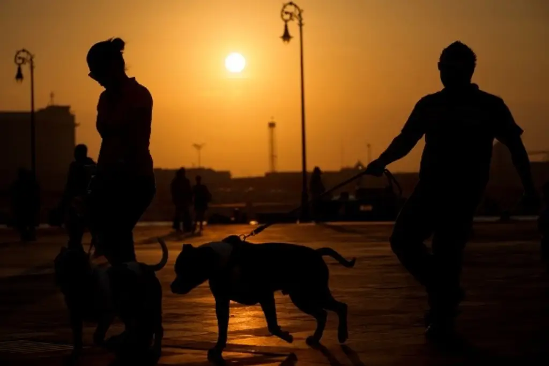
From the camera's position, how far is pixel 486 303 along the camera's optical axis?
12.4 metres

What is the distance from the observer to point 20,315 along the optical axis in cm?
1207

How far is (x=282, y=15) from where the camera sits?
52094 mm

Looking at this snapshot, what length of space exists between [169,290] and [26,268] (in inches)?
222

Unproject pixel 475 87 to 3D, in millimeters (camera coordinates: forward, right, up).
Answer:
(9781, 1557, 742)

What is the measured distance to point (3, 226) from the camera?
160 feet

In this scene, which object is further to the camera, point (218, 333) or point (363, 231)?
point (363, 231)

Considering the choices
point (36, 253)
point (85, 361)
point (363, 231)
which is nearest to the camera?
point (85, 361)

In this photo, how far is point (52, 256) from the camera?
23.5 meters

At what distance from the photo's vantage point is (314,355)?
8.70 meters

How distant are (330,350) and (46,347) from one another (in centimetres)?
216

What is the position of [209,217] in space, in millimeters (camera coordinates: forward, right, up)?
(46656, -2404, -1286)

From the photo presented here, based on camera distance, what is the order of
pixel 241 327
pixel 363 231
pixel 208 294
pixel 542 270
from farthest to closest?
pixel 363 231
pixel 542 270
pixel 208 294
pixel 241 327

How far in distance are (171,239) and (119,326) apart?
65.7ft

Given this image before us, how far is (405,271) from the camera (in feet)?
57.0

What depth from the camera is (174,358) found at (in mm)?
8719

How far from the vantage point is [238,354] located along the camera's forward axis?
884cm

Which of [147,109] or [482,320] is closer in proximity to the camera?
[147,109]

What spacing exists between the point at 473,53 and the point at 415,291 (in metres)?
4.78

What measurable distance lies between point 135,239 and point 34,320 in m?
20.9

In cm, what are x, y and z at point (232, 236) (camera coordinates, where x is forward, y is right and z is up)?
(874, -29, -37)

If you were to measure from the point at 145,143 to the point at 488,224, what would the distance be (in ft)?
102

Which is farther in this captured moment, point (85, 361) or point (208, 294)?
point (208, 294)
